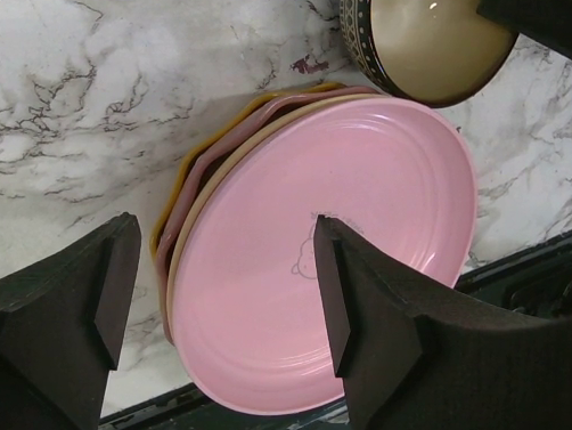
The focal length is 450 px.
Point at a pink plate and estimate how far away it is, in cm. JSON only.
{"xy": [377, 164], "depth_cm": 25.5}
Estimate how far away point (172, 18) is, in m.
0.236
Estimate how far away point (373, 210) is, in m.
0.271
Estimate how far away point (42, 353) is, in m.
0.078
